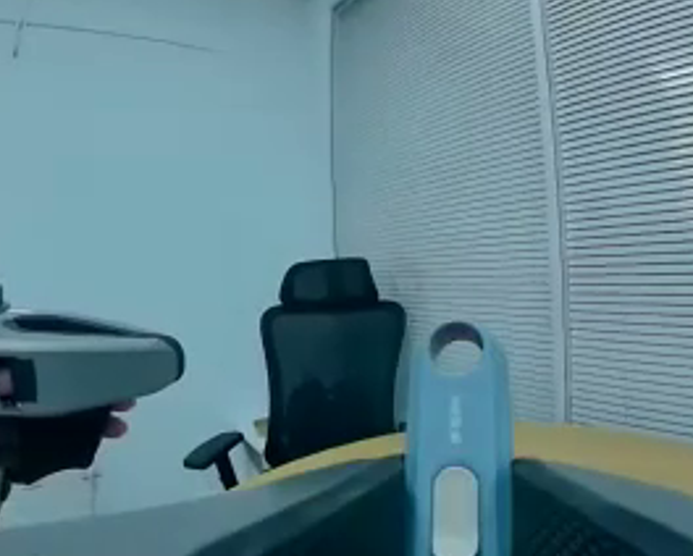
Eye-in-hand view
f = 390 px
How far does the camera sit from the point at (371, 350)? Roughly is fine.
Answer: Its depth is about 138 cm.
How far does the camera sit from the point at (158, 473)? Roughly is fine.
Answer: Its depth is about 170 cm.
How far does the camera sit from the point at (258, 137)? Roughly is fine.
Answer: Its depth is about 192 cm.
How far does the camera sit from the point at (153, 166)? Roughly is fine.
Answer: Its depth is about 170 cm.
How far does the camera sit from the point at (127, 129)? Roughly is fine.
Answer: Its depth is about 165 cm.
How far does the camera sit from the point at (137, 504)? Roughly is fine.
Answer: Its depth is about 165 cm.
